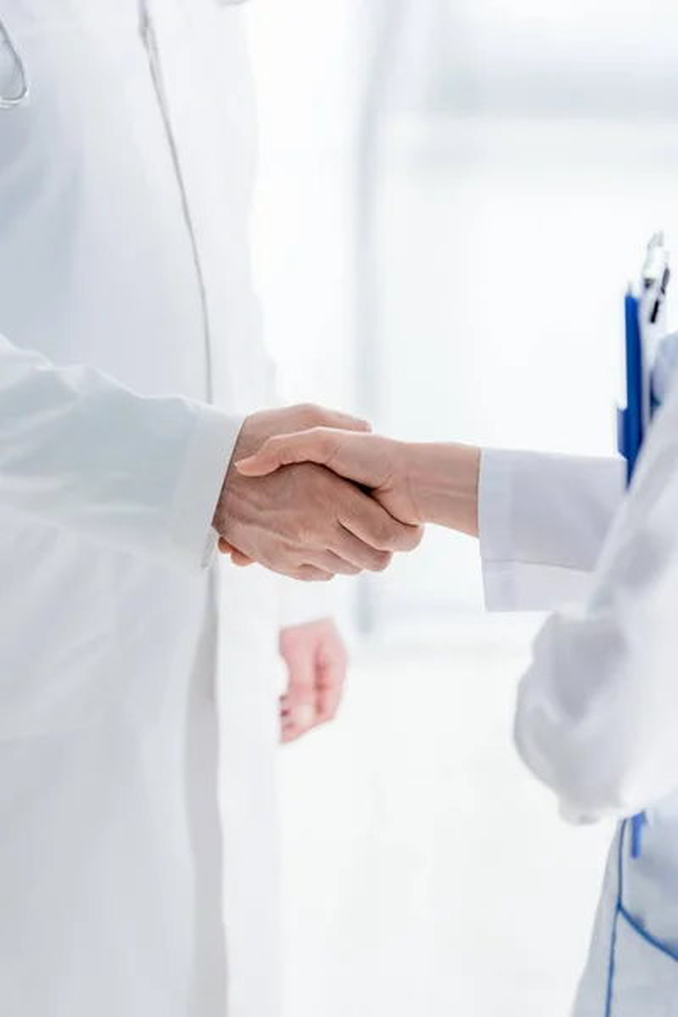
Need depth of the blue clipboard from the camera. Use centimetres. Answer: Around 113.8 cm.
